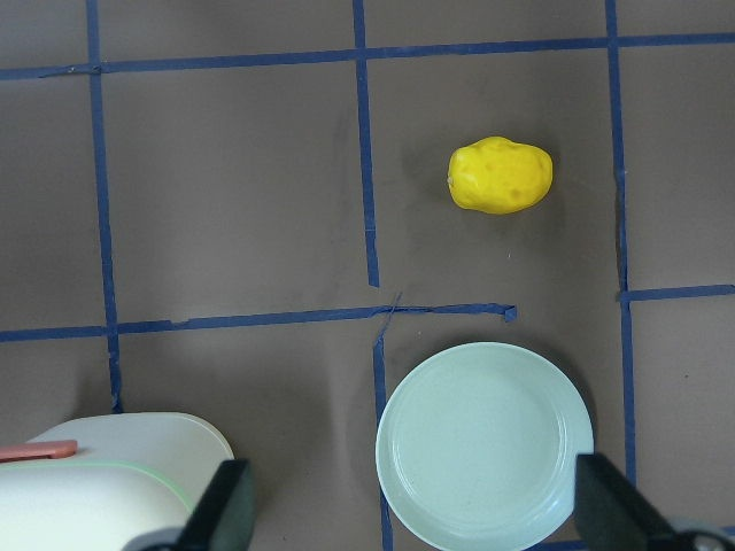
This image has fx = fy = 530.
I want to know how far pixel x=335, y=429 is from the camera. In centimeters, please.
49.9 cm

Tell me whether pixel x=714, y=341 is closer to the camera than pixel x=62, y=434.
no

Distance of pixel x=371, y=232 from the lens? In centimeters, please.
49.3 cm

